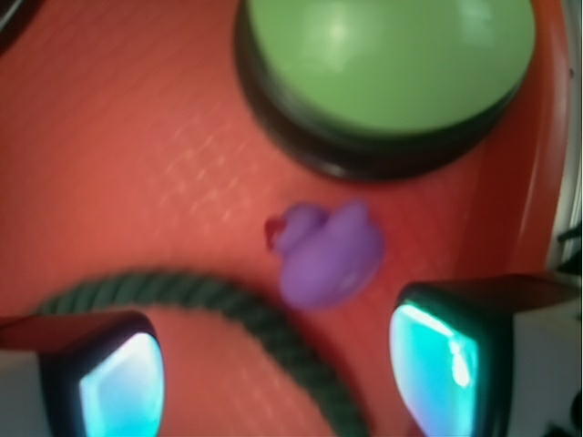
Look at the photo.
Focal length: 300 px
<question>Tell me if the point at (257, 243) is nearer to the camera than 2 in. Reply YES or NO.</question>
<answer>NO.</answer>
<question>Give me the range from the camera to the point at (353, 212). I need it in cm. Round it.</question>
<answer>Approximately 8 cm.</answer>
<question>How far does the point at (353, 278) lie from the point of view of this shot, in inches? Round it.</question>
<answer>3 in from the camera.</answer>
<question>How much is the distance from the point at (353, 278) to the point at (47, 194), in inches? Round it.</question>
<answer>That's roughly 5 in.</answer>
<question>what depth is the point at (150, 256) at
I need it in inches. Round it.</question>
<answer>Estimated at 4 in.</answer>
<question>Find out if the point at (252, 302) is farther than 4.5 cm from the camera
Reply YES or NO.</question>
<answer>YES.</answer>
